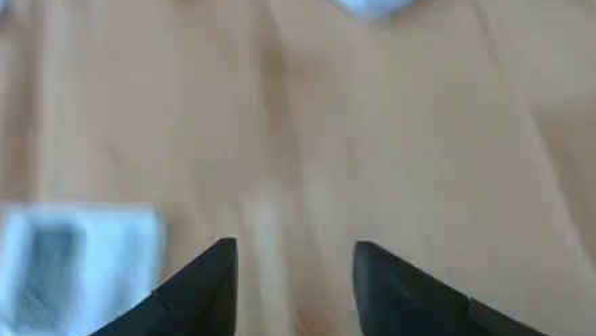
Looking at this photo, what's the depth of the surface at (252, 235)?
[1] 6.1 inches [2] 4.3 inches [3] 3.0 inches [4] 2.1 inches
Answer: [1] 6.1 inches
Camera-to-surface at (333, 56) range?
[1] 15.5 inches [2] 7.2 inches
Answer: [2] 7.2 inches
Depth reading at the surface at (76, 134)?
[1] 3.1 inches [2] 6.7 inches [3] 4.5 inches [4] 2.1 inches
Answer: [2] 6.7 inches
